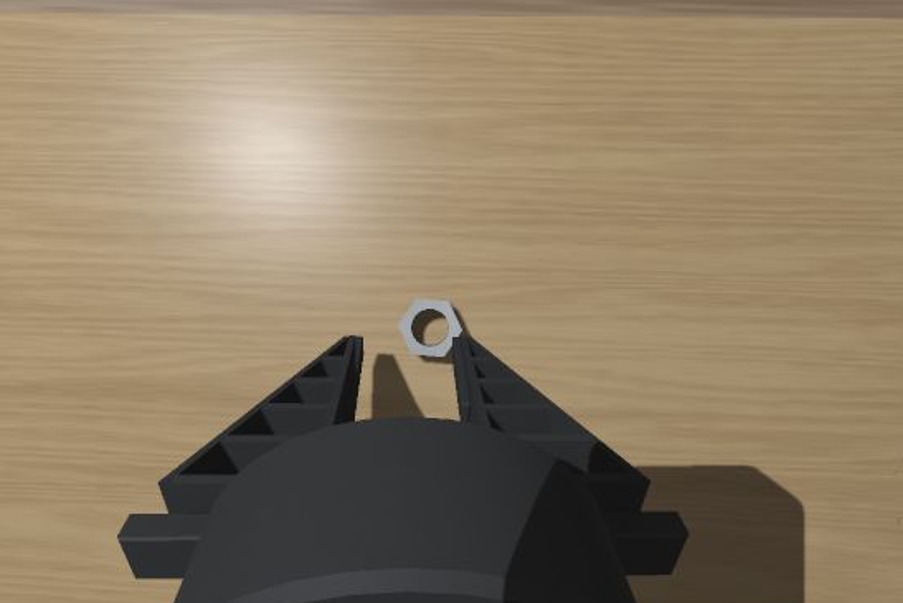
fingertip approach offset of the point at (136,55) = 0.075 m
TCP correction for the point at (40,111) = 0.139 m left; 0.063 m up
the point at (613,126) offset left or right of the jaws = 0.074 m right
